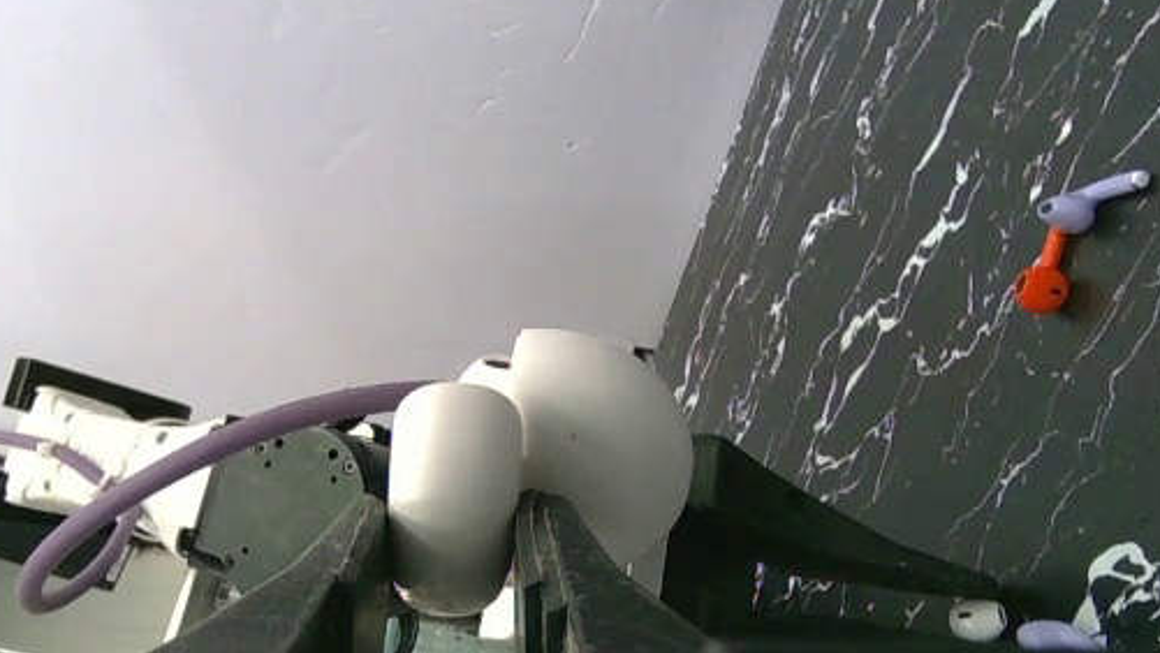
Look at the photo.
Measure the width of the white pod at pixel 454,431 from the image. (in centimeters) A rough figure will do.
2 centimeters
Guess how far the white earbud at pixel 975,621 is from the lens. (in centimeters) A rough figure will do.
29 centimeters
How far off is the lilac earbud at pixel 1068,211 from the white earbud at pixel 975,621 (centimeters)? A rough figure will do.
14 centimeters
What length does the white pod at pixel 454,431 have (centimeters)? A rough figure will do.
4 centimeters
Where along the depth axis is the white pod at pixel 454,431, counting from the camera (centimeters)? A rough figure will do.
13 centimeters
